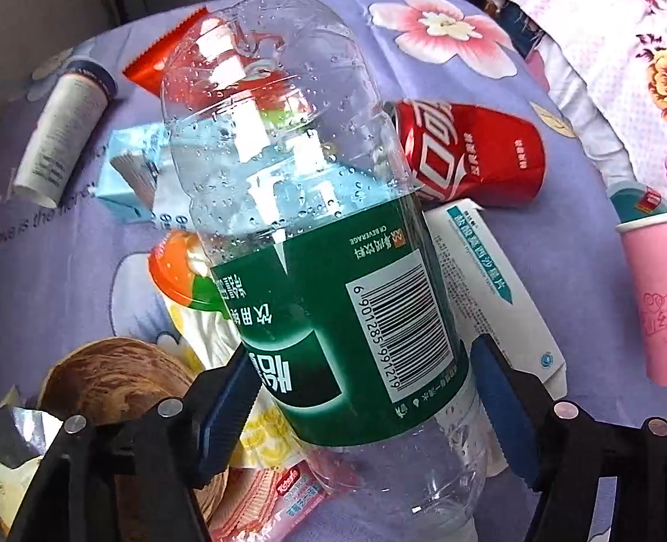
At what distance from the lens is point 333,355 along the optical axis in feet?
0.279

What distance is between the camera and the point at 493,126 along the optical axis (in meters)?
0.170

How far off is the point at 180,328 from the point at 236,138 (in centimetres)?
11.0

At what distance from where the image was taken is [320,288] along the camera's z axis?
3.21 inches

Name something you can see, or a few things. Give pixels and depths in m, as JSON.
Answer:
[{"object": "red aluminium cola can", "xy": [472, 159], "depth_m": 0.167}, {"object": "purple flowered tablecloth", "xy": [566, 177], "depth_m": 0.220}]

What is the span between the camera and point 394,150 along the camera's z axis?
0.092 metres

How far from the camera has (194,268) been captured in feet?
0.510

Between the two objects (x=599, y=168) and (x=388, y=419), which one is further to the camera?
(x=599, y=168)

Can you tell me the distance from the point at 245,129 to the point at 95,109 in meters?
0.223

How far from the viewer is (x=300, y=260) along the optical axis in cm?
8.0

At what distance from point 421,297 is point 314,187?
39 mm

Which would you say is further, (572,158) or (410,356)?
(572,158)

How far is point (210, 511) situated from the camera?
122mm

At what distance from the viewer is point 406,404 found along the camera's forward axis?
0.293ft

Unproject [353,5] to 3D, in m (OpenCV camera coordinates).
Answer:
(0.014, -0.268, 0.282)

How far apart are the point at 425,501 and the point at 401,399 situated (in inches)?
1.83

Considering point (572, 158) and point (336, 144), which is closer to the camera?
point (336, 144)

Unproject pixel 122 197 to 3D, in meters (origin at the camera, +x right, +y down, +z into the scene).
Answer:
(-0.116, -0.038, 0.164)
